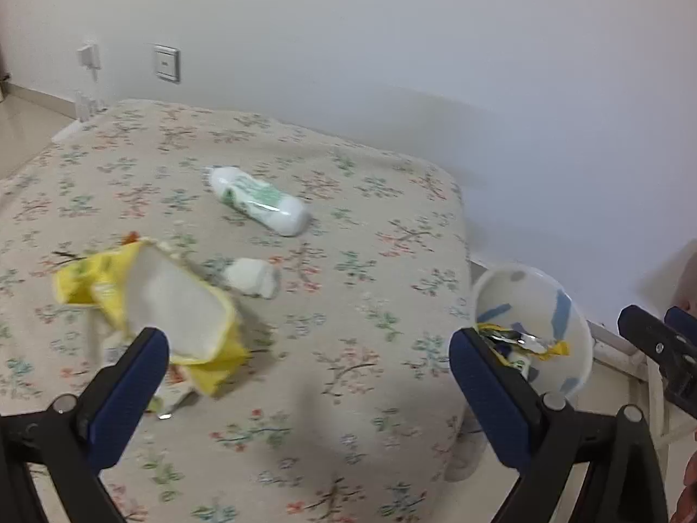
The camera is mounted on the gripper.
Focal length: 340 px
Relative to the small white wad, is the yellow packet farther from or closer to the camera? Answer: closer
If the yellow packet at (158, 309) had to go to where the white bottle at (259, 200) is, what would the move be in the camera's left/right, up/down and forward/back directions? Answer in m. Count right and down and forward as positive. Answer: [0.040, -0.077, 0.141]
I need to know whether the white bottle is too wide for fingers that open to 0.053 m. Is it? Answer: no
Is the measured width of the small white wad below 0.074 m? Answer: yes
